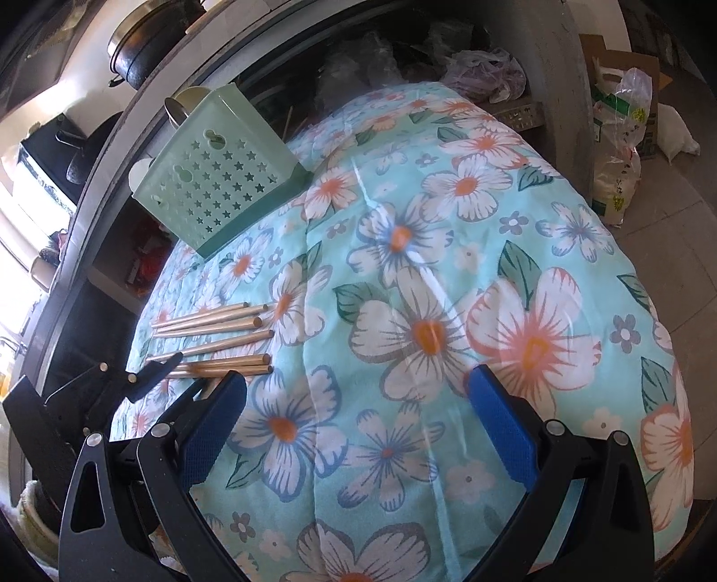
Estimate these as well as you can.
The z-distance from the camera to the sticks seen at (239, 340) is 177 millimetres.
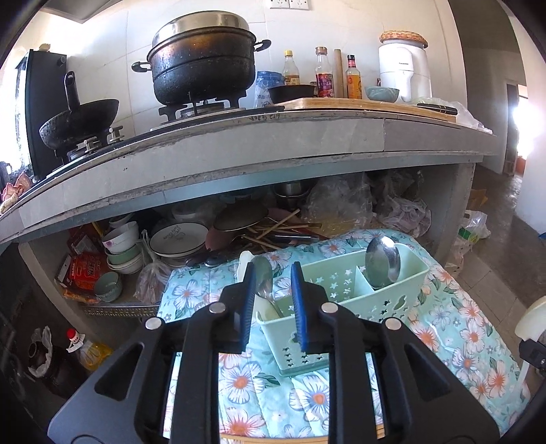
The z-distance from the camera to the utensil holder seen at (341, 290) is 238 millimetres.
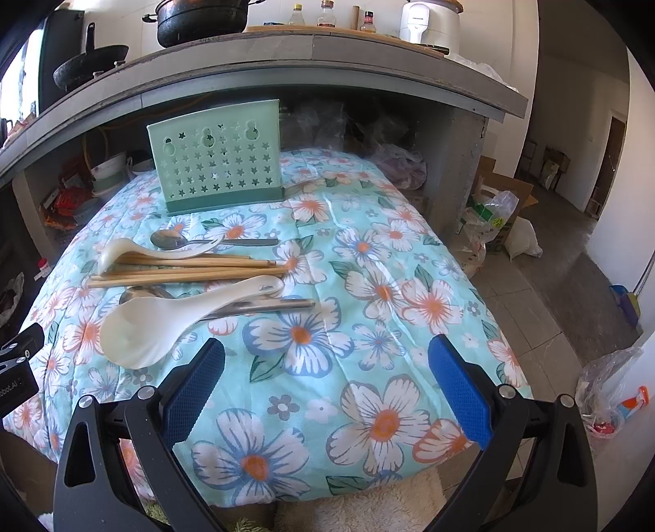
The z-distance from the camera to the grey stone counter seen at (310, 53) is 335 millimetres.
